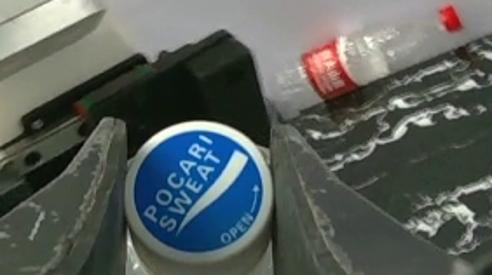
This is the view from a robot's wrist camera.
Operator: If the image centre were the origin and the x-axis pointed left, would the red cap at pixel (449,18)'s x value be positive or negative?
Robot: negative
Operator: Which is horizontally closer to the image's left edge, the red cap at pixel (449,18) or the bottle at pixel (369,54)?
Robot: the bottle
